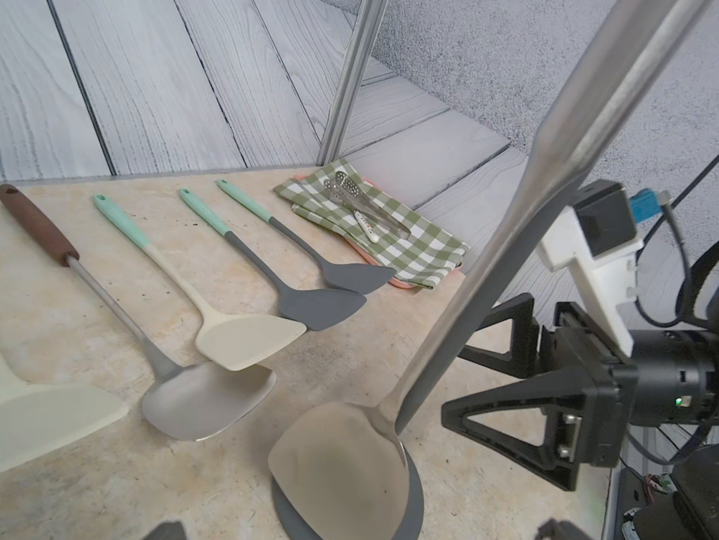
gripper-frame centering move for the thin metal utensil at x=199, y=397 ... left by 12.6 centimetres, then down by 10.1 centimetres
